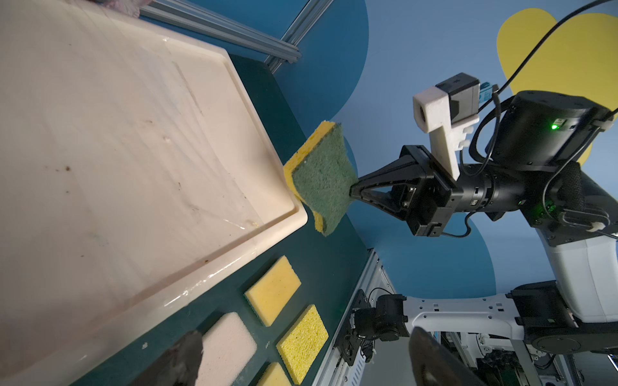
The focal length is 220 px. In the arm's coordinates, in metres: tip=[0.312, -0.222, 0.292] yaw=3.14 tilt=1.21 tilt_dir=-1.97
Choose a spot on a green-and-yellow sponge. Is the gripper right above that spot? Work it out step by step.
Green-and-yellow sponge: pixel (320, 181)
Spot straight below the gripper: (140, 346)
Error right in the image ≈ 0.055 m
Error up in the image ≈ 0.128 m
Image right, in the arm's axes = (cos(yaw), sin(yaw)) = (cos(3.14), sin(3.14)) = (-1.000, 0.002)
Image up, in the arm's axes = (-sin(yaw), cos(yaw)) = (-0.002, -1.000)
Move = error right × image right + error up × image up = 0.055 × (-1.000, 0.002) + 0.128 × (-0.002, -1.000) = (-0.055, -0.128) m
New position = tip + move = (0.312, -0.222) + (-0.055, -0.128) = (0.257, -0.350) m
Distance to move = √((-0.055)² + (-0.128)²) = 0.139 m
Lined up (within 0.02 m)? 0.139 ≥ 0.02, so no
